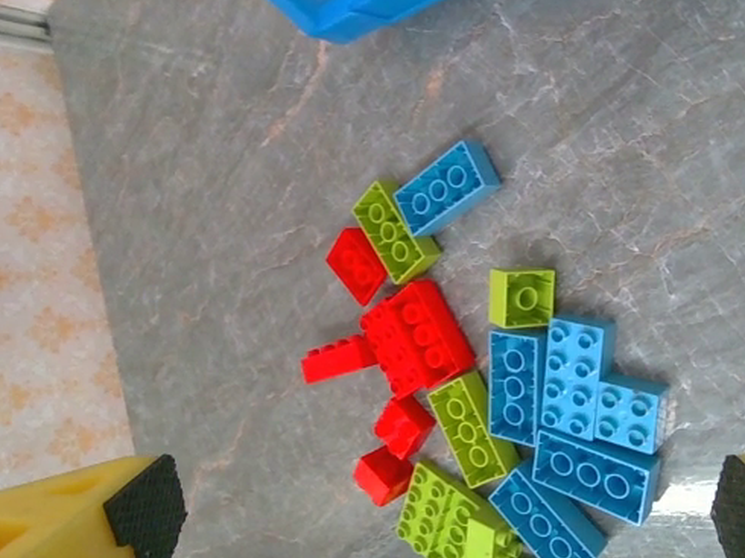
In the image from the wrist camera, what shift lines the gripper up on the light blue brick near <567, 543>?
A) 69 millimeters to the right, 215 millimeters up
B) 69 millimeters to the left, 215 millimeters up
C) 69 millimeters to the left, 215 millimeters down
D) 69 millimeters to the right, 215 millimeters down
D
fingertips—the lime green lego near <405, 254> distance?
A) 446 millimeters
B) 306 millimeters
B
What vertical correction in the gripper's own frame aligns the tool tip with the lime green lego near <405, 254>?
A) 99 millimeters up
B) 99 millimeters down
B
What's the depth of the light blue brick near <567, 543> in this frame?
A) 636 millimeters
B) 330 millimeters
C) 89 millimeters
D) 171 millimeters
B
